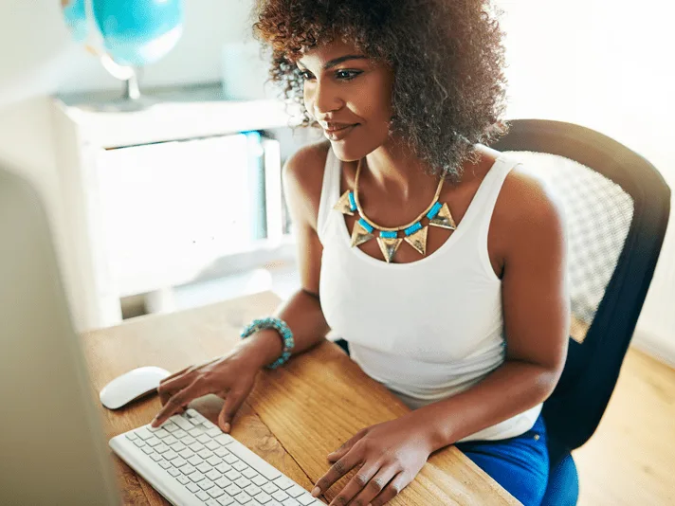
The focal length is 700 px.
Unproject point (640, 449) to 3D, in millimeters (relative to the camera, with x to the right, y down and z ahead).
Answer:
(889, 577, 2062)

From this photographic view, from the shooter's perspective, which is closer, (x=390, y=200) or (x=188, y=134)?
(x=390, y=200)

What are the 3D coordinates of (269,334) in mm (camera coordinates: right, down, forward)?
(-106, 129, 1099)

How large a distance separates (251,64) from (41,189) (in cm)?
190

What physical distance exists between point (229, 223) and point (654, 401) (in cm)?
148

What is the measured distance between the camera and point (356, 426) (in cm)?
93

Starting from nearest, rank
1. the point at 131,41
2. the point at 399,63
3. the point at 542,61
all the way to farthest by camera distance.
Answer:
the point at 399,63
the point at 131,41
the point at 542,61

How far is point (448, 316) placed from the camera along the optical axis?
104cm

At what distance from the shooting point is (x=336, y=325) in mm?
1139

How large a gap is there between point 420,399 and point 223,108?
4.01 feet

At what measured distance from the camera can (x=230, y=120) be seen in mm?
2061

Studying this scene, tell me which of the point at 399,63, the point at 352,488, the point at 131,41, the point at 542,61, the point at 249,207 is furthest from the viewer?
the point at 542,61

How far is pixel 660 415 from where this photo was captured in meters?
2.20

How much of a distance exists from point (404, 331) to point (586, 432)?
328 mm

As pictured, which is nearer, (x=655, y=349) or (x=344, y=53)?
(x=344, y=53)

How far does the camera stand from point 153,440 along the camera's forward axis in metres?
0.90

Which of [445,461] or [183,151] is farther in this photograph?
[183,151]

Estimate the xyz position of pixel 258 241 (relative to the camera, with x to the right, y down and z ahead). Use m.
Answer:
(-0.26, -0.04, 2.29)

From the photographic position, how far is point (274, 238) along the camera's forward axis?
230 centimetres

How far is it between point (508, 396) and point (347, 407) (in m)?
0.23

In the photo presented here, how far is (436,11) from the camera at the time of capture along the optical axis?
0.98 meters

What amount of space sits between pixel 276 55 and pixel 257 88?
0.90 meters

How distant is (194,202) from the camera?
213 cm
